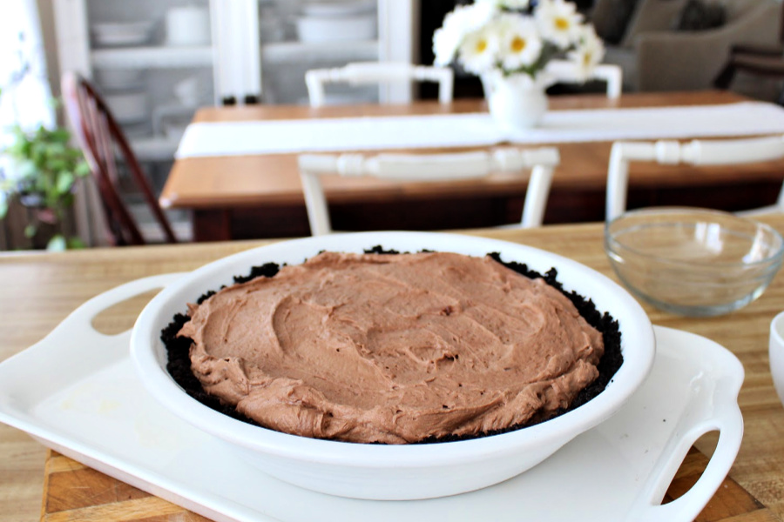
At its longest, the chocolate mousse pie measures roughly 0.24 metres.
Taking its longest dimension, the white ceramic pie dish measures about 0.24 metres.
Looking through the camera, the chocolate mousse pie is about 0.58 metres away.
